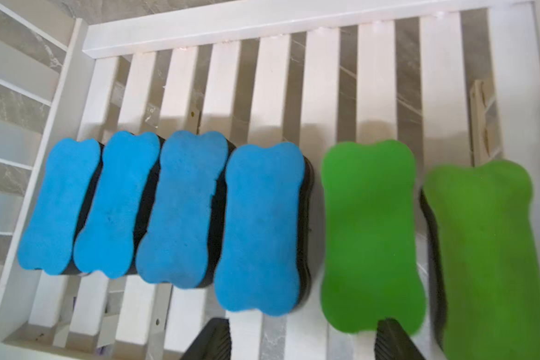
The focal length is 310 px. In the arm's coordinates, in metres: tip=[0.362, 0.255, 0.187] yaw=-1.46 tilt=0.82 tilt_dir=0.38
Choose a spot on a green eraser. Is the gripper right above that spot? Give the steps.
Green eraser: pixel (502, 336)
Where the gripper would land: (318, 322)
Error right in the picture ≈ 0.062 m
Error up in the picture ≈ -0.001 m
Picture right, in the arm's axes = (cos(yaw), sin(yaw)) = (cos(-1.46), sin(-1.46)) = (0.111, -0.994)
Picture up, in the arm's axes = (-sin(yaw), cos(yaw)) = (0.994, 0.111)
Move = error right * picture right + error up * picture up = 0.062 * (0.111, -0.994) + (-0.001) * (0.994, 0.111) = (0.006, -0.062) m
Target = tip + move = (0.362, 0.255) + (0.006, -0.062) = (0.368, 0.193) m
Distance to move = sqrt(0.006^2 + (-0.062)^2) = 0.062 m
Lined up (within 0.02 m)? 0.062 >= 0.02, so no
